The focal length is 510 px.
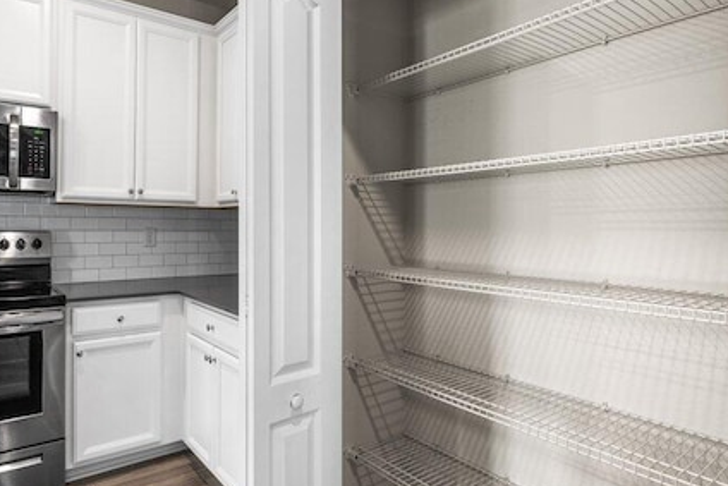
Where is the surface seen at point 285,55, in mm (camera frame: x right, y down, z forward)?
(-211, -498, 1335)

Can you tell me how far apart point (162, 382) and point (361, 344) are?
125cm

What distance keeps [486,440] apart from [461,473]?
0.56 feet

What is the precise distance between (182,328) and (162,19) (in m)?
1.78

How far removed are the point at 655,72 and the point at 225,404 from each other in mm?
2023

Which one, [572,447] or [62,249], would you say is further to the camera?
[62,249]

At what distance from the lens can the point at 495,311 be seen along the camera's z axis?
1.93 meters

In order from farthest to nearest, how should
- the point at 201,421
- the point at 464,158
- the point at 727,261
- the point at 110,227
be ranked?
1. the point at 110,227
2. the point at 201,421
3. the point at 464,158
4. the point at 727,261

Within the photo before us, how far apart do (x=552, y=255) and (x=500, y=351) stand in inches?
16.5

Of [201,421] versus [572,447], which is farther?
[201,421]

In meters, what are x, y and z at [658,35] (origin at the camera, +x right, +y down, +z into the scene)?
(0.82, -0.58, 1.48)

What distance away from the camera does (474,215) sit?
199cm

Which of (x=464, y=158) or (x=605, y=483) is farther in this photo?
(x=464, y=158)

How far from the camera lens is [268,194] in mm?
1314

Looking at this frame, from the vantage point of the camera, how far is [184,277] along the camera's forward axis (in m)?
3.26

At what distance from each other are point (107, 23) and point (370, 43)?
159 cm

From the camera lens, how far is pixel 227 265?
3472 mm

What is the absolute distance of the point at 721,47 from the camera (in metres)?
1.35

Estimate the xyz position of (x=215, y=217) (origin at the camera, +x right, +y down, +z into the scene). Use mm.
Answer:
(-1041, -179, 3456)

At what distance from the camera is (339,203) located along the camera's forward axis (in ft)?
4.84

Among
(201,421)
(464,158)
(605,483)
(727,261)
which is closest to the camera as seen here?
(727,261)

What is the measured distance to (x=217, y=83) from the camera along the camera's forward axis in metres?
3.07

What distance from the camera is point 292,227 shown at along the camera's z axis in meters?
1.37
